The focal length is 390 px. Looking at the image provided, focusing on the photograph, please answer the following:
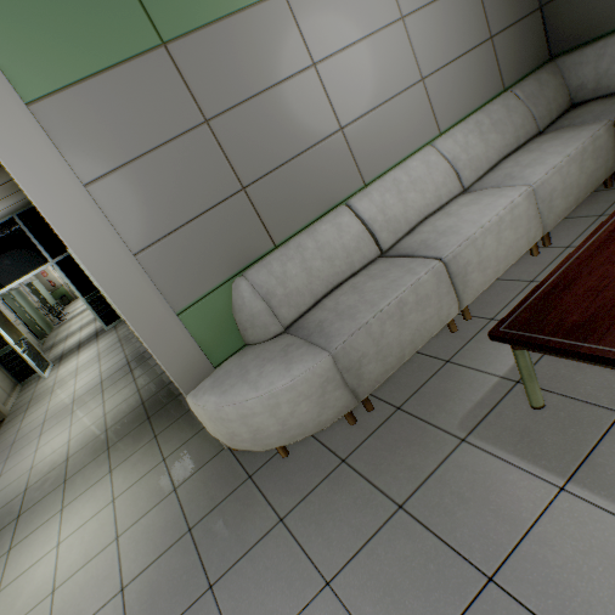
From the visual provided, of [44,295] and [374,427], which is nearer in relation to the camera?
[374,427]

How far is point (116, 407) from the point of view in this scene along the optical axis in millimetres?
4894

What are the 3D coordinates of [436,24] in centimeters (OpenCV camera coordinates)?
(113, -248, 360)

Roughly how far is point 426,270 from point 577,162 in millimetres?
1805

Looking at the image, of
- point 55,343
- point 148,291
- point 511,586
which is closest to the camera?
point 511,586

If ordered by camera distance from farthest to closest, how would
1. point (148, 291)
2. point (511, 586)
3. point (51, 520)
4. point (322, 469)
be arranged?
point (51, 520) > point (148, 291) > point (322, 469) > point (511, 586)

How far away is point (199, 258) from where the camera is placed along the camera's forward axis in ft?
9.16

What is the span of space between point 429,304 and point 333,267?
77 centimetres

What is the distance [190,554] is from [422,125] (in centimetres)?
386

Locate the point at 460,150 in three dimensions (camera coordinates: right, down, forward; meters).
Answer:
(1.36, -1.41, 3.63)

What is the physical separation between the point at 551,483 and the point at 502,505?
0.23 metres

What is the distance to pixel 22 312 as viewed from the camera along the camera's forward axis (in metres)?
13.9

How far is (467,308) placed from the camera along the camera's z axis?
2.99 meters

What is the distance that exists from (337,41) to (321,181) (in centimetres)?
106

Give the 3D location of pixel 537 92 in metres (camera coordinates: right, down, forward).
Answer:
(2.27, -2.12, 4.07)

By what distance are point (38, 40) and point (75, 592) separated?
11.2 ft

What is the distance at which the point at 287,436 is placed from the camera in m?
2.45

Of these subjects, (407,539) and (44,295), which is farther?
(44,295)

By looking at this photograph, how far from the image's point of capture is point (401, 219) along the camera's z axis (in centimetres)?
331

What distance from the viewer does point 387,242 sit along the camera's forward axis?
10.7ft

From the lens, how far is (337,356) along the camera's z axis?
240cm

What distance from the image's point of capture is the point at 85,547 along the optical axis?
278 centimetres

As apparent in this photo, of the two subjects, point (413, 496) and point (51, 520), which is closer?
point (413, 496)
